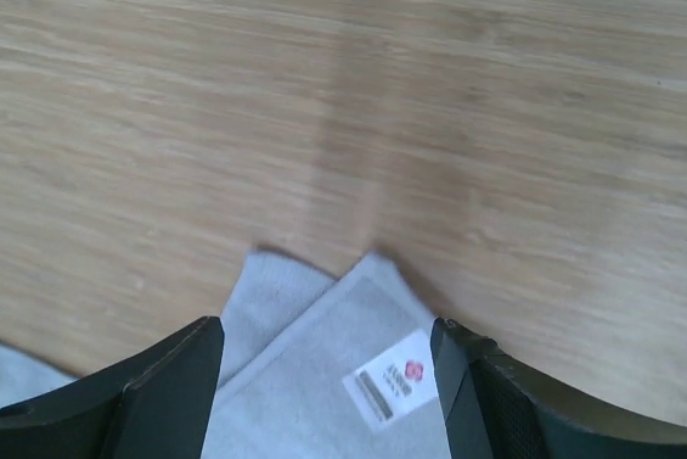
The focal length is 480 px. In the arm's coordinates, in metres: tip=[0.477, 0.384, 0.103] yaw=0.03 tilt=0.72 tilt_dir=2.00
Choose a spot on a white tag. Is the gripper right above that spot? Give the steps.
White tag: pixel (393, 385)
Where the gripper would land: (381, 275)
Gap right in the image: about 0.007 m
Gap up in the image: about -0.055 m
Image right, in the arm's axes = (cos(yaw), sin(yaw)) = (cos(0.03), sin(0.03)) = (1.000, 0.030)
Image up, in the arm's axes = (-sin(yaw), cos(yaw)) = (-0.030, 1.000)
Move = gap right * image right + gap up * image up = 0.007 * (1.000, 0.030) + (-0.055) * (-0.030, 1.000) = (0.009, -0.055) m
New position = tip + move = (0.477, 0.384) + (0.009, -0.055) = (0.486, 0.329) m
Length of the move = sqrt(0.009^2 + (-0.055)^2) = 0.056 m
Lined up (within 0.02 m)? 0.056 >= 0.02, so no
